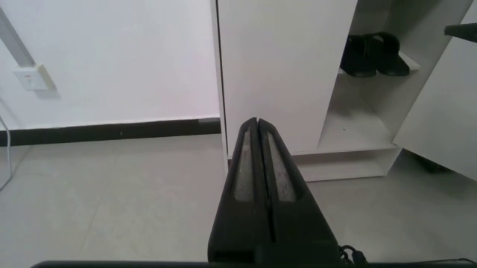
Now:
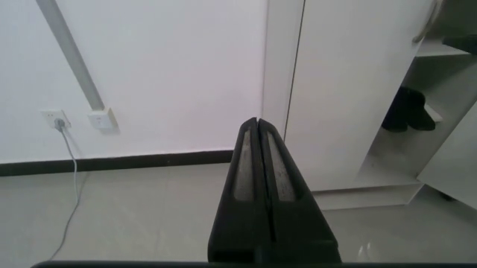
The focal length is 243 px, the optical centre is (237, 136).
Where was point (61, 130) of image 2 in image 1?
out of view
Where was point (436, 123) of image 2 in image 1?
[412, 70]
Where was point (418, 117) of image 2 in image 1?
[389, 62]
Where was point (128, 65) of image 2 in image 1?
[54, 10]
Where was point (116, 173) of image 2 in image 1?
[60, 146]
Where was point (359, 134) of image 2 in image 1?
[314, 77]
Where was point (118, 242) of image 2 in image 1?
[46, 217]
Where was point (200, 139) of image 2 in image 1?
[151, 106]
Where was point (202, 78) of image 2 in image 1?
[143, 28]
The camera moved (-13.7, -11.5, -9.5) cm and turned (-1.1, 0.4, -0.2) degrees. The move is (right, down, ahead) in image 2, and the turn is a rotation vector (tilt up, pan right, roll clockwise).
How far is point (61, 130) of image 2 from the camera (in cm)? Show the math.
Same point in image 1: out of view, so can't triangulate
Estimated depth ≈ 73.1 cm
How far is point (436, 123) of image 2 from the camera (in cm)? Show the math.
Same point in image 1: (412, 70)
Lens distortion: small
With the camera's turn undone = (412, 70) rotated by (1.1, -0.4, 0.2) degrees = (411, 66)
Disparity in y = 66 − 123 = -57 px
Pixels from centre = 66 − 136 = -70 px
Depth = (focal length × move down − pixels from centre × move ahead) ÷ disparity = (243 × (-11.5) − (-70) × (-9.5)) ÷ (-57) = (-2794.5 − 665) ÷ (-57) = -3459.5 ÷ (-57) = 60.7 cm
